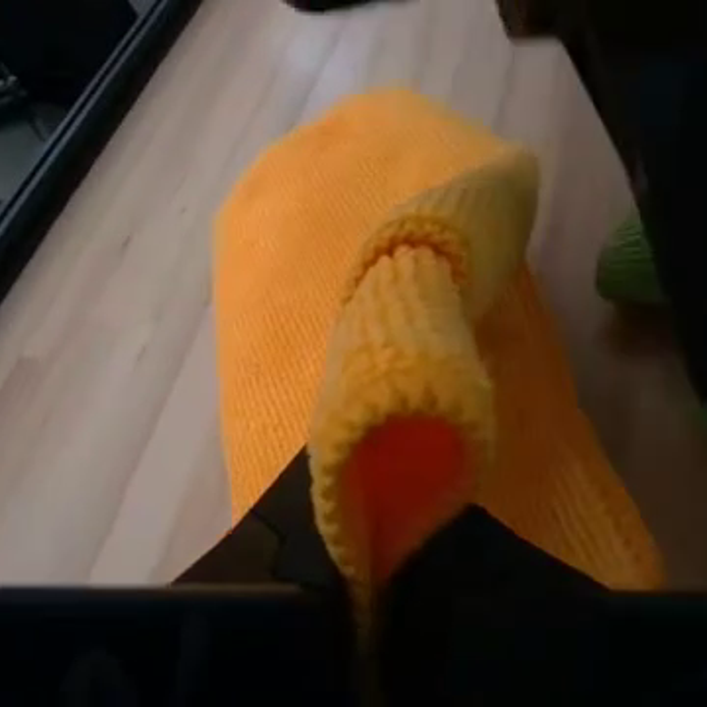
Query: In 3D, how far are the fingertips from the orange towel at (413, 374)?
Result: I estimate 5.0 centimetres.
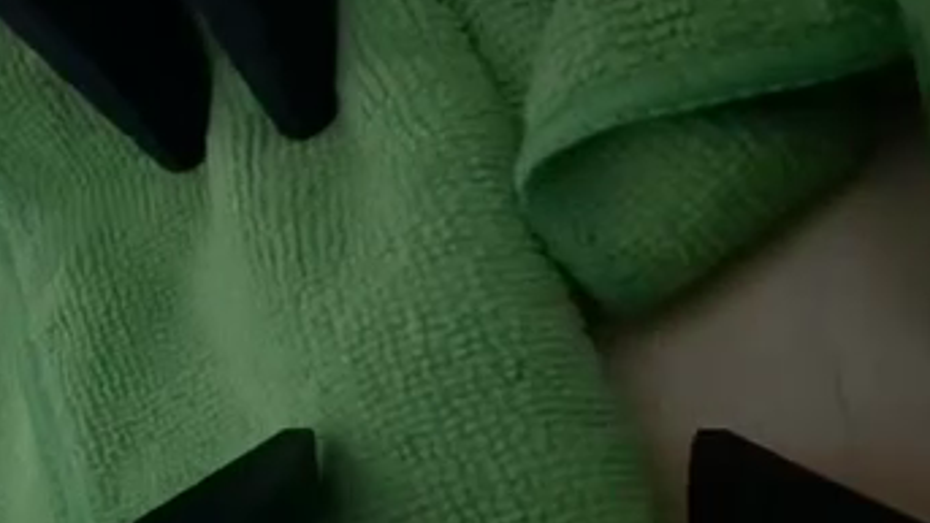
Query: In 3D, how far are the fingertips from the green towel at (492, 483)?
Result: I estimate 1.3 centimetres.
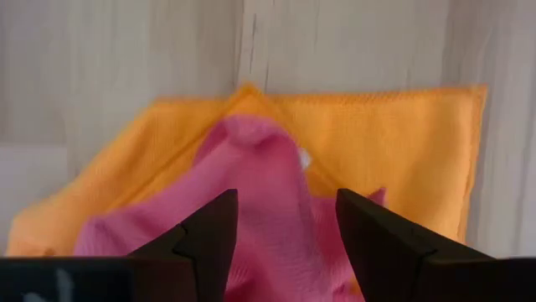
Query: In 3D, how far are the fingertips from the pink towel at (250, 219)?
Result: I estimate 1.9 centimetres.
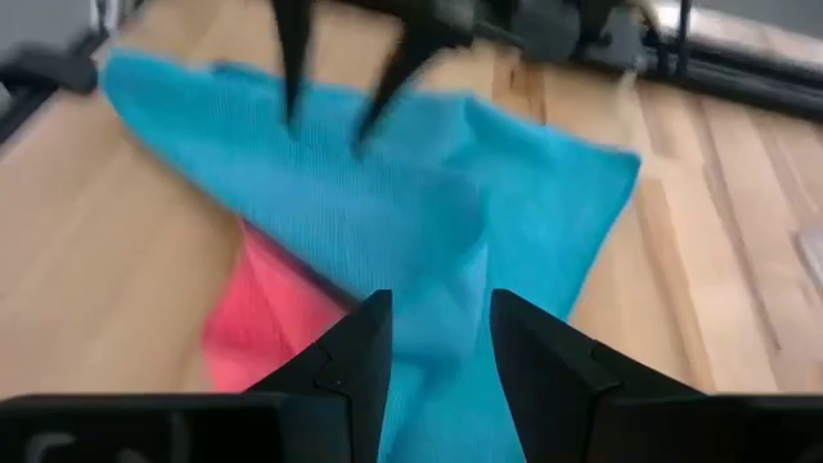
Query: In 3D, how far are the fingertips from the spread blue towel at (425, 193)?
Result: I estimate 14.4 centimetres.
